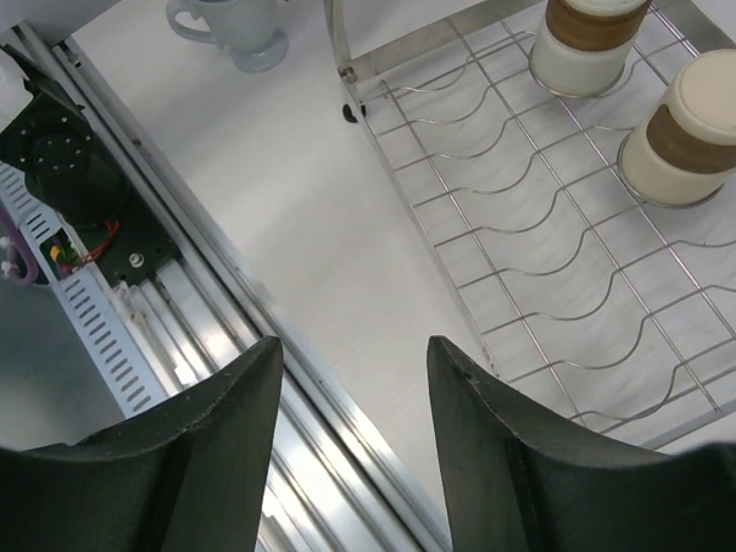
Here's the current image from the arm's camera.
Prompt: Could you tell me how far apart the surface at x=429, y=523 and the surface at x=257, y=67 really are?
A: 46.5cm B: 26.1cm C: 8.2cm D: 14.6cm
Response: A

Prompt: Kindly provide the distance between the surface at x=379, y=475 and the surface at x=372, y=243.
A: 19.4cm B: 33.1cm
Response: A

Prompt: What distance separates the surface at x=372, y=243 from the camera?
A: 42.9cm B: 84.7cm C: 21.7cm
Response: A

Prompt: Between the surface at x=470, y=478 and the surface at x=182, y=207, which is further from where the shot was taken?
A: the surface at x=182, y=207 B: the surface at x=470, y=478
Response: A

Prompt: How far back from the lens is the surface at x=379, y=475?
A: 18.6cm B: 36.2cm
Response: B

